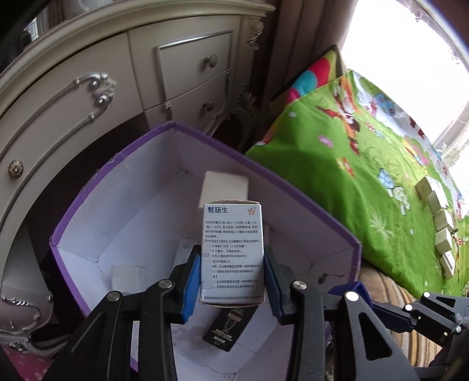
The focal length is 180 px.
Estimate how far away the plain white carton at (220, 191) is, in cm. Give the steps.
True size: about 5.2 cm
Endpoints: (201, 189), (247, 195)
Size in pixels = sqrt((247 - 201)^2 + (195 - 189)^2) = 46 px
Distance from the camera = focal length * true size / size in pixels = 180 * 5.2 / 46 = 20.3 cm
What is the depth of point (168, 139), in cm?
24.2
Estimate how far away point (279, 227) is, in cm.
26.1
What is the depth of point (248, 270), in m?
0.105
